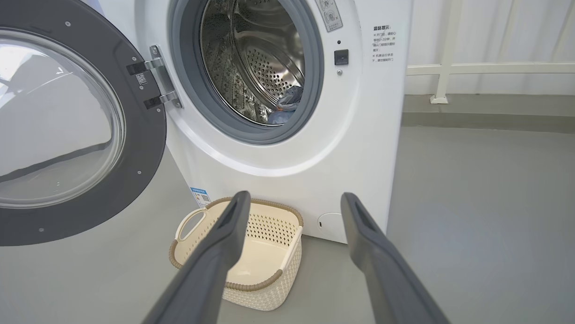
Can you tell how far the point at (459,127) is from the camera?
103.7cm.
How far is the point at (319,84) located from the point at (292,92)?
22.1cm.
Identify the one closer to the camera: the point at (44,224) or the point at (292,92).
The point at (44,224).
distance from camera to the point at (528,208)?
60.1cm.
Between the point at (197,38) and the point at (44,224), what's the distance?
46.6cm.
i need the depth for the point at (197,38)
49.2cm.
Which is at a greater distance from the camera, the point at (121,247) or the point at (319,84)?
The point at (121,247).
